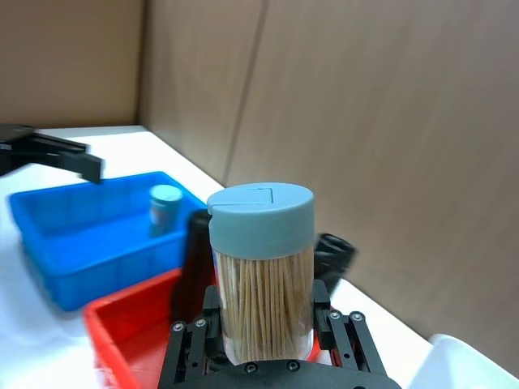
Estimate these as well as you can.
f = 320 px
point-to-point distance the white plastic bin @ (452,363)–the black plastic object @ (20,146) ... 451 mm
